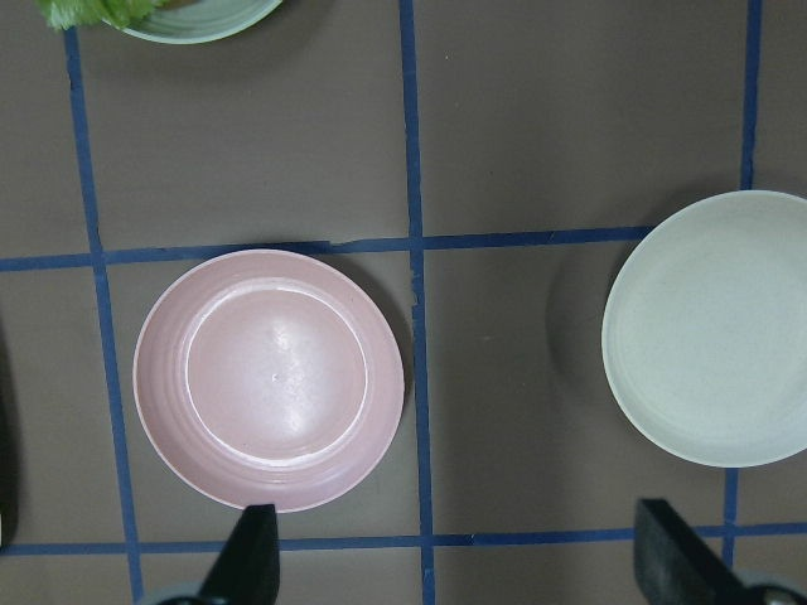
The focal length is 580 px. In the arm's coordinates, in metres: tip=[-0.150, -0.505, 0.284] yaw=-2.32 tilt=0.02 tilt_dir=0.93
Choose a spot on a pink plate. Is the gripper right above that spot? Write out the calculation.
Pink plate: at (270, 374)
Where the gripper would land: (432, 335)
Gap right in the image ≈ -0.128 m
Gap up in the image ≈ -0.029 m
Image right, in the arm's axes = (cos(yaw), sin(yaw)) = (cos(-2.32), sin(-2.32)) = (-0.681, -0.732)
Image up, in the arm's axes = (-sin(yaw), cos(yaw)) = (0.732, -0.681)
Move = gap right * image right + gap up * image up = -0.128 * (-0.681, -0.732) + (-0.029) * (0.732, -0.681) = (0.066, 0.113) m
Goal = tip + move = (-0.150, -0.505) + (0.066, 0.113) = (-0.084, -0.392) m
Distance to move = sqrt(0.066^2 + 0.113^2) = 0.131 m
Lined up (within 0.02 m)? 0.131 >= 0.02, so no
